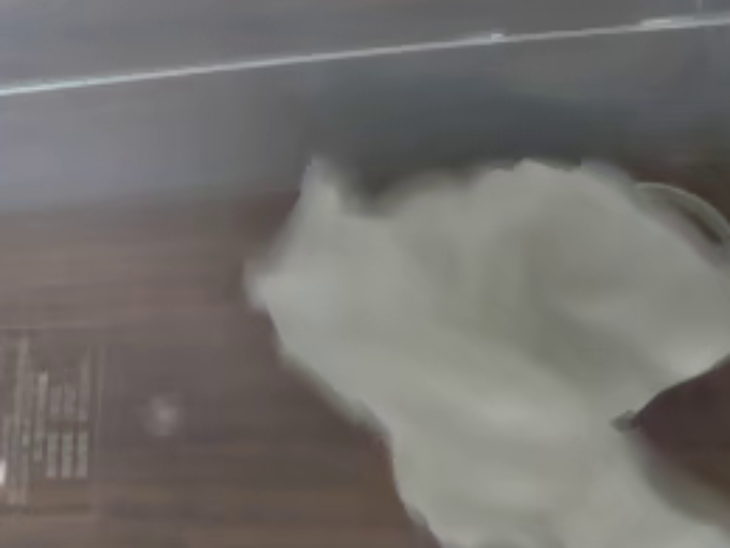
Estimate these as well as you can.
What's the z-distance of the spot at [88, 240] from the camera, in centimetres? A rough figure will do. The estimated depth of the spot at [88, 240] from the camera is 25 cm.
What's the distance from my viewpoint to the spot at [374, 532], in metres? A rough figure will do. Looking through the camera, the spot at [374, 532] is about 0.22 m away.
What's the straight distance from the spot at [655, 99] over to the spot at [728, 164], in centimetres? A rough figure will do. As the crow flies, the spot at [655, 99] to the spot at [728, 164] is 4 cm.
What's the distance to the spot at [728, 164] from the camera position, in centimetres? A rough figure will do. In camera coordinates, the spot at [728, 164] has a depth of 21 cm.
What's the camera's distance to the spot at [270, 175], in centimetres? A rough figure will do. Measured from the camera, the spot at [270, 175] is 23 cm away.
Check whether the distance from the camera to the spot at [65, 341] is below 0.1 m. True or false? false
